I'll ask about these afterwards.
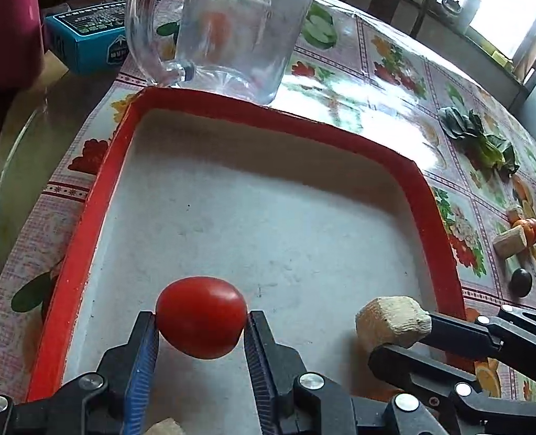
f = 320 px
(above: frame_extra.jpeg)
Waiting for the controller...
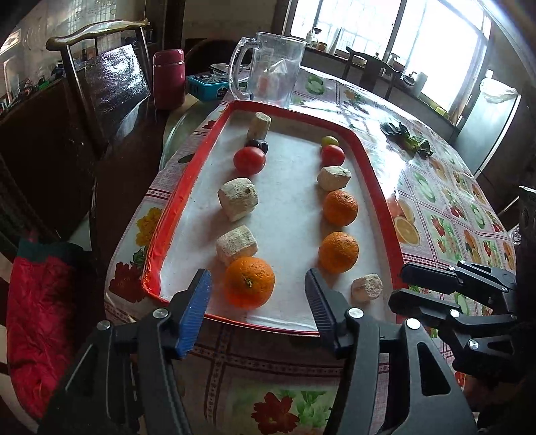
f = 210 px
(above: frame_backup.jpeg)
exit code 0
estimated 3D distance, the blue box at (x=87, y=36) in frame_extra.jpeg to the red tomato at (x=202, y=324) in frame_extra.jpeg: 23 cm.
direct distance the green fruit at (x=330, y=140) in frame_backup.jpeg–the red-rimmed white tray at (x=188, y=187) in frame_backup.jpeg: 21 cm.
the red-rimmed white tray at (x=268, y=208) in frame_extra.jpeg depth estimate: 19 cm.
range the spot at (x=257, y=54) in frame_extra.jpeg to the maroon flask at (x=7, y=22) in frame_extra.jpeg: 22 cm.
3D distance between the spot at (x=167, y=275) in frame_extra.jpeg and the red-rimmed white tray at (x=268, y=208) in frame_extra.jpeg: 7 cm.
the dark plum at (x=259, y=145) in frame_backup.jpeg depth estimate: 22 cm.
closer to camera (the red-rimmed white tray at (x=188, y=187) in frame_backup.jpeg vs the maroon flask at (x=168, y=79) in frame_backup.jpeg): The red-rimmed white tray.
